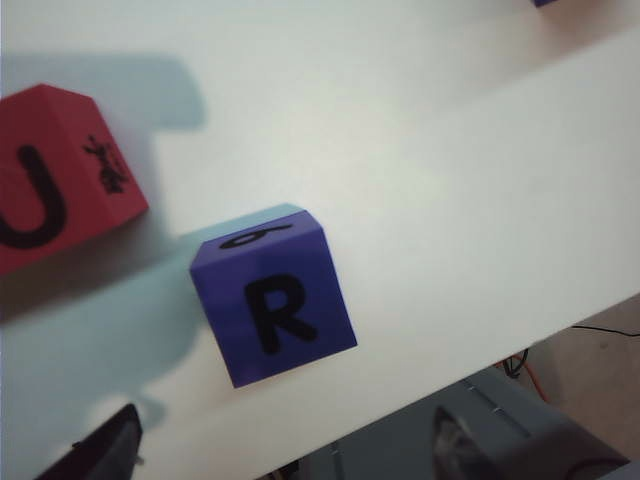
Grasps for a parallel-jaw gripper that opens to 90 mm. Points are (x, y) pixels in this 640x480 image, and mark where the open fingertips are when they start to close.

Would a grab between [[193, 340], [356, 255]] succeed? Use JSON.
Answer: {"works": true}

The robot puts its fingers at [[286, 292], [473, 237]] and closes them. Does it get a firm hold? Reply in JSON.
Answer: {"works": false, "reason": "finger_hits_object"}

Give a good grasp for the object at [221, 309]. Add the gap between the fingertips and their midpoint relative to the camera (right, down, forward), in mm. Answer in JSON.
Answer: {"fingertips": [[191, 312], [352, 261]], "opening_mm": 73, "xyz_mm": [-24, 20, 199]}

